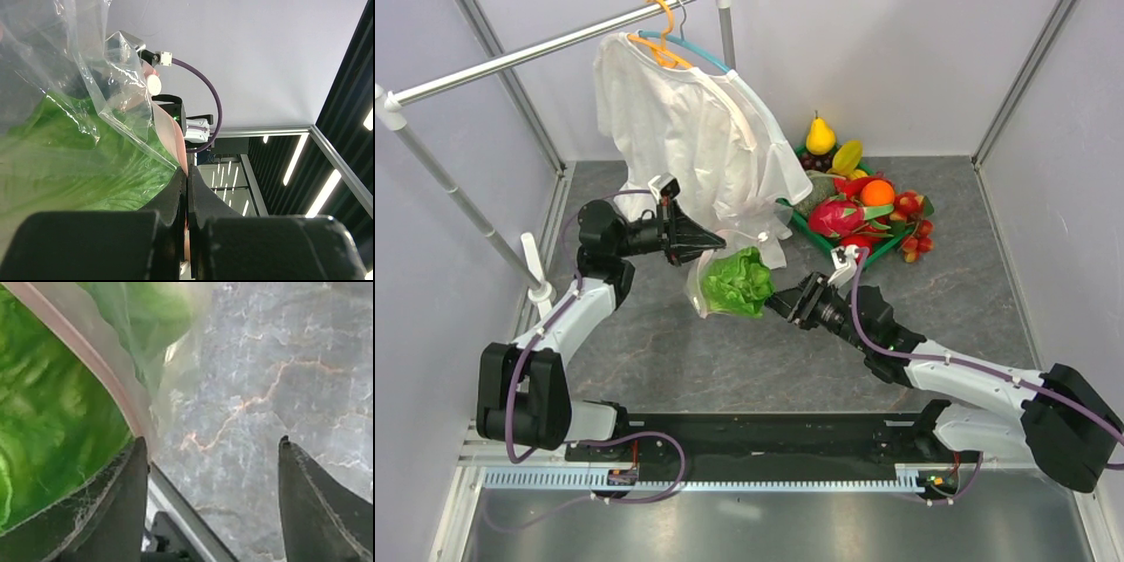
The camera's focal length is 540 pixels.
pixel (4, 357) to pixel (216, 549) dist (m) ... 0.39
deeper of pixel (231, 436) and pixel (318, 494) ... pixel (231, 436)
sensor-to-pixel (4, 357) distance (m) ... 0.14
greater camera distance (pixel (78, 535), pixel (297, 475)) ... pixel (297, 475)
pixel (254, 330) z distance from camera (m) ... 0.50
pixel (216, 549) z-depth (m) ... 0.50
